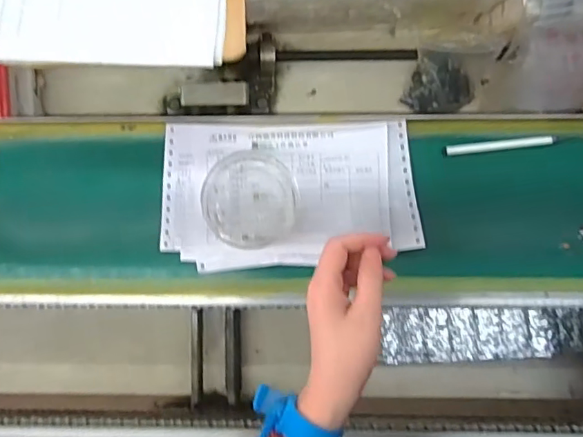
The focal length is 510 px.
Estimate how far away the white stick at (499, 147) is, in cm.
55.3
